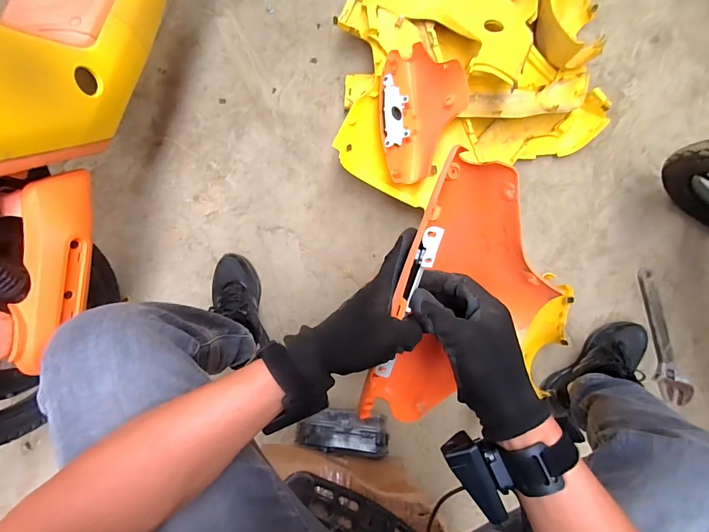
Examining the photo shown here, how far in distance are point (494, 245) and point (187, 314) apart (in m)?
0.403

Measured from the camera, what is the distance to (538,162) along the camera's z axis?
88.1cm

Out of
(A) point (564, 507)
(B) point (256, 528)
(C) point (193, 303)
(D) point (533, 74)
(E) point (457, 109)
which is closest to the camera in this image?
(A) point (564, 507)

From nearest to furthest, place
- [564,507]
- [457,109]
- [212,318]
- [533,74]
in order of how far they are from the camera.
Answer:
1. [564,507]
2. [212,318]
3. [457,109]
4. [533,74]

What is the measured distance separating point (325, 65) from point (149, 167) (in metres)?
0.501

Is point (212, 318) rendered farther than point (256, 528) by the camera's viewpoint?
Yes

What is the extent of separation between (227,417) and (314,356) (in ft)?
0.264

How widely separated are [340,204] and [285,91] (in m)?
0.328

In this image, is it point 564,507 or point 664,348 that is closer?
point 564,507

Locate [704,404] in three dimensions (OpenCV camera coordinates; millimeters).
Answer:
(779, 308, 791)

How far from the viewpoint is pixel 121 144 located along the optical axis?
85.3cm

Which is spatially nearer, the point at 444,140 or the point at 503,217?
the point at 503,217

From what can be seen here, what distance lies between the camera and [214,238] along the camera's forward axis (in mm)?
830

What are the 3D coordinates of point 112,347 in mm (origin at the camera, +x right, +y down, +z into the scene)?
(-203, 69, 298)

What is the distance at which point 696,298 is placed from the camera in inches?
32.93

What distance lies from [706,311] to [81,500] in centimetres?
117.3

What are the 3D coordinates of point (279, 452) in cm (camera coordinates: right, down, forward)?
(-13.0, 32.2, 61.2)

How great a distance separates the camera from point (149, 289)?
31.46 inches

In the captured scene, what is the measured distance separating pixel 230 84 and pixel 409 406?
33.96 inches

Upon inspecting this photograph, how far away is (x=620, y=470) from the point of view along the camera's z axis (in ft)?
1.214

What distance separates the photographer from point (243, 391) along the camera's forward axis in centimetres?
28.3

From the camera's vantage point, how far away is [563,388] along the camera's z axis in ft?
2.386

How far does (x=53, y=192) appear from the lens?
0.538 m
